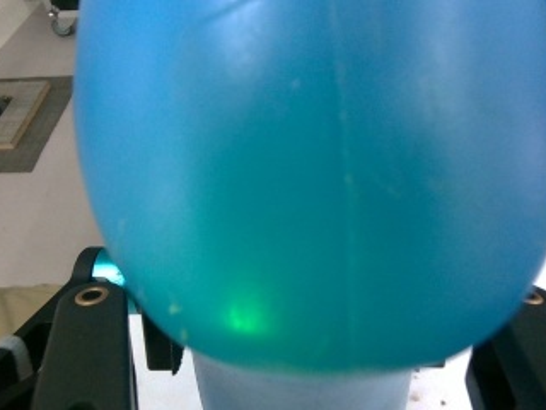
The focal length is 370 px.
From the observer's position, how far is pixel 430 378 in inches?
8.56

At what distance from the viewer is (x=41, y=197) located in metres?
1.23

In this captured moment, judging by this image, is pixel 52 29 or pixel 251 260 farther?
pixel 52 29

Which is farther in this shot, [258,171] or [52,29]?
[52,29]

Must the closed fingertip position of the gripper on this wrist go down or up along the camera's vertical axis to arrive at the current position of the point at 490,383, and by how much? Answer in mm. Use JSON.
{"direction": "down", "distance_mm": 26}

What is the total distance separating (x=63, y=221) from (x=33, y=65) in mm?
1163

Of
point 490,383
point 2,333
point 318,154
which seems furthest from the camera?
point 2,333

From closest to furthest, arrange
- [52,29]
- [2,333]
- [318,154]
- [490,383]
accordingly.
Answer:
[318,154] < [490,383] < [2,333] < [52,29]

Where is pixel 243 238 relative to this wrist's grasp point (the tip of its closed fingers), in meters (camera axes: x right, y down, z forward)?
(-0.004, -0.002, -0.062)

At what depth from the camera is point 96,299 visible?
7.1 cm

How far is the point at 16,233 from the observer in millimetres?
1126

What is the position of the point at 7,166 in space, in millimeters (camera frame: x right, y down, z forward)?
(-1011, -147, 1329)

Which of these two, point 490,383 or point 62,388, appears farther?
point 490,383

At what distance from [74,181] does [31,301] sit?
1.05 metres

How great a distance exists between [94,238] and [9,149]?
25.75 inches

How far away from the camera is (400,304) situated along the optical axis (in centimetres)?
5.4

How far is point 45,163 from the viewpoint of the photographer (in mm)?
1342

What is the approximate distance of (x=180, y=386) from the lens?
0.691 ft

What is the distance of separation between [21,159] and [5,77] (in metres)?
0.71

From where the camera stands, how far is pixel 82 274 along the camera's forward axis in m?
0.08

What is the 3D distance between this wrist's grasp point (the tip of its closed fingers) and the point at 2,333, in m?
0.35

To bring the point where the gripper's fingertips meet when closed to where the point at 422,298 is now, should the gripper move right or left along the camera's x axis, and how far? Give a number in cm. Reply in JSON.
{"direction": "right", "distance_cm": 2.1}

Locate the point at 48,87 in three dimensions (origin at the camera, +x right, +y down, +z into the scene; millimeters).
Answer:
(-1062, -554, 1666)

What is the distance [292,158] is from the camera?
0.05 metres

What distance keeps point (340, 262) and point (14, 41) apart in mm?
2623

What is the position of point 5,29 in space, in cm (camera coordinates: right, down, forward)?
(-160.6, -105.5, 209.1)

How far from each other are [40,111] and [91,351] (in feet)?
6.08
